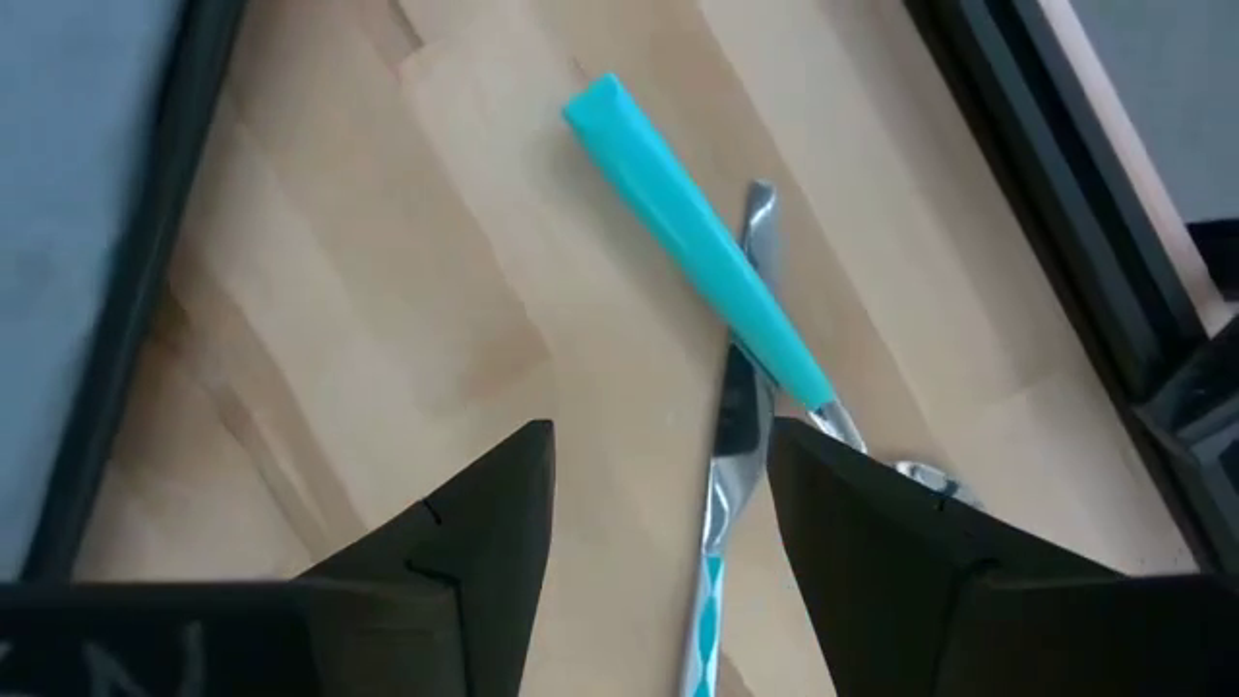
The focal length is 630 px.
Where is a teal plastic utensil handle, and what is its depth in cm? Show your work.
Location: (616, 134)
Edges: (584, 91), (820, 406)
Apparent span = sqrt((820 - 584)^2 + (406 - 91)^2) = 394 px
True span: about 11.3 cm
Distance from the camera = focal length * true span / apparent span = 630 * 11.3 / 394 = 18.1 cm
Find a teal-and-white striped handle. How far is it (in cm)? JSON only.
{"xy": [694, 668], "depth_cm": 19.8}
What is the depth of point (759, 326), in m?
0.18
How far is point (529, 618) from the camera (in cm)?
8.8
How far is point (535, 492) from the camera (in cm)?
8.9
